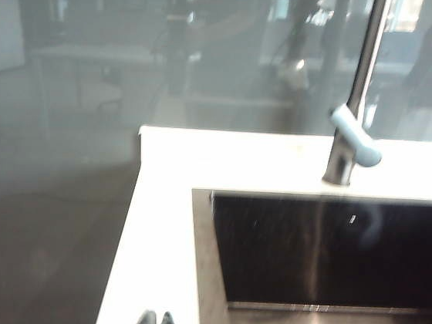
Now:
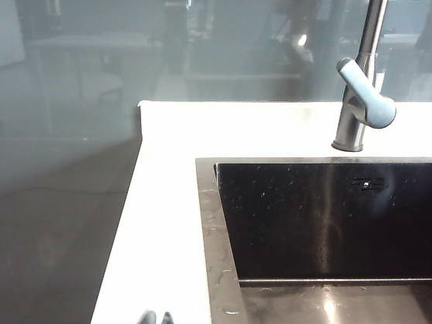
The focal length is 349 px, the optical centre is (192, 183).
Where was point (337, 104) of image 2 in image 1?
[329, 138]
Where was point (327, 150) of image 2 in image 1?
[316, 184]
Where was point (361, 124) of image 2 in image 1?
[350, 161]
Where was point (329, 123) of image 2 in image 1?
[320, 156]
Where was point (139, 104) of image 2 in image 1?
[139, 132]
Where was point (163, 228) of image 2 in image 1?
[159, 259]
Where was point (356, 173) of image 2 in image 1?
[344, 209]
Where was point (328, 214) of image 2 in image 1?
[315, 245]
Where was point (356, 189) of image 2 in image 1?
[344, 222]
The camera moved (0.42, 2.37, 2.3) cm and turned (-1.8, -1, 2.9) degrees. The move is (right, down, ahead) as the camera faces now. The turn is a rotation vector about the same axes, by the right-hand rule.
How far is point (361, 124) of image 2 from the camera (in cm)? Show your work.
Match in image 1: (350, 161)
Lens distortion: small
Corrected for the turn = (350, 161) rotated by (1.8, 1, -2.9) degrees = (356, 142)
Parallax in y = 142 - 124 = 18 px
Pixels from centre = 142 - 183 = -41 px
Depth = (focal length × move down - pixels from centre × move ahead) / parallax = (349 × 2.37 - (-41) × 2.3) / 18 = (827.13 - (-94.3)) / 18 = 921.43 / 18 = 51.2 cm
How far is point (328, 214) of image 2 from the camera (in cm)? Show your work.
Match in image 1: (315, 245)
Lens distortion: small
Corrected for the turn = (315, 245) rotated by (1.8, 1, -2.9) degrees = (324, 228)
Parallax in y = 228 - 214 = 14 px
Pixels from centre = 228 - 183 = 45 px
Depth = (focal length × move down - pixels from centre × move ahead) / parallax = (349 × 2.37 - 45 × 2.3) / 14 = (827.13 - 103.5) / 14 = 723.63 / 14 = 51.7 cm
